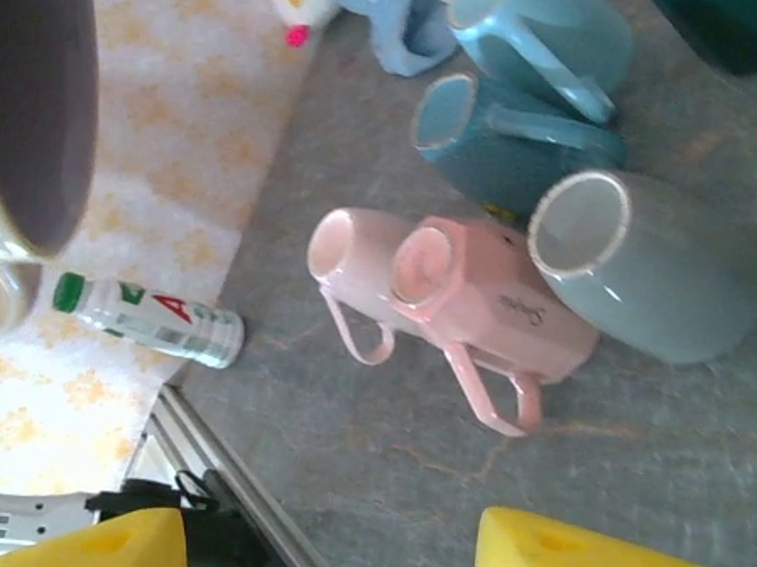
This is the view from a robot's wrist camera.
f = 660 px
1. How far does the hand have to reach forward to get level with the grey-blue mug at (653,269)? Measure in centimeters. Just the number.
19.1
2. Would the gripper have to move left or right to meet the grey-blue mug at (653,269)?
right
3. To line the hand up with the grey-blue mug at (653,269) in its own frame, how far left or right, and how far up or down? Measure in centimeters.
right by 13.9, then down by 4.4
